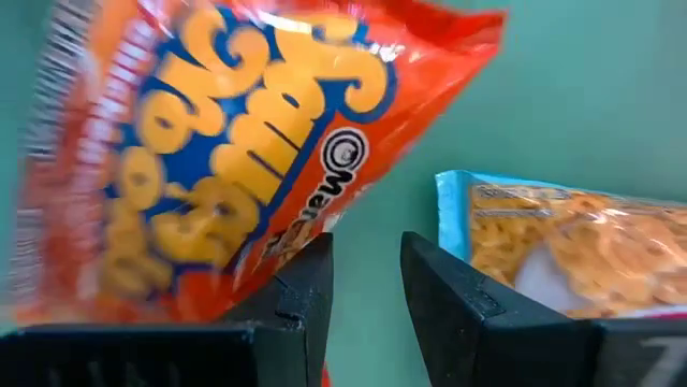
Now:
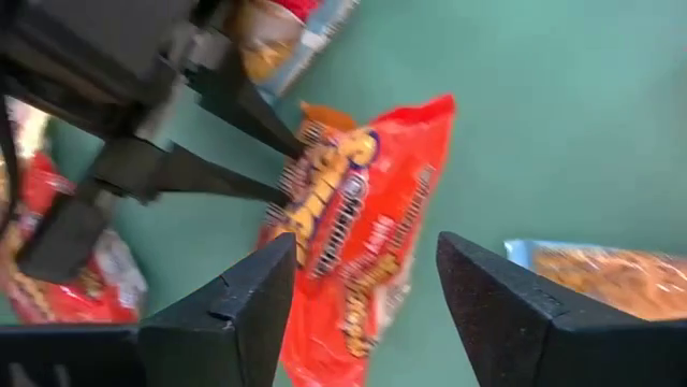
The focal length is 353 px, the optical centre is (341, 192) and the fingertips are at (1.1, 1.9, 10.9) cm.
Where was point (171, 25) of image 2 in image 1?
out of view
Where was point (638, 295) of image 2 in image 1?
[589, 249]
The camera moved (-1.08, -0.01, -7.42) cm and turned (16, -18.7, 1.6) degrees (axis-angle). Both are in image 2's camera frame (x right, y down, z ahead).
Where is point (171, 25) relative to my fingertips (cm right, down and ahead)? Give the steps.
Match in image 1: out of view, so can't triangulate
Depth ≈ 13.1 cm
Right of the camera = (x - centre x) * depth / focal length = (171 - 341) * 13.1 / 353 = -6.3 cm
Down from the camera = (y - centre y) * depth / focal length = (25 - 192) * 13.1 / 353 = -6.2 cm
Offset = (right, down, depth) - fingertips = (-6.3, -6.2, 13.1) - (1.1, 1.9, 10.9) = (-7.4, -8.1, 2.2) cm
Is that point where the fingertips would close? no
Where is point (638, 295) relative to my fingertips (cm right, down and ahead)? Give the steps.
Match in image 1: (589, 249)
Lens distortion: small
With the camera's turn undone = (589, 249) rotated by (-16, 18.7, -1.6) degrees = (879, 395)
Parallax in x = 879 - 638 = 241 px
Pixels from centre = 879 - 341 = 538 px
Depth = (focal length * move right - pixels from centre * move ahead) / parallax = (353 * (-1.08) - 538 * (-7.42)) / 241 = (-381.24 - (-3991.96)) / 241 = 3610.72 / 241 = 15.0 cm
Right of the camera ≈ 12.8 cm
Down from the camera ≈ 4.4 cm
Offset = (right, down, depth) - fingertips = (12.8, 4.4, 15.0) - (1.1, 1.9, 10.9) = (11.7, 2.5, 4.1) cm
Is that point where the fingertips would close? no
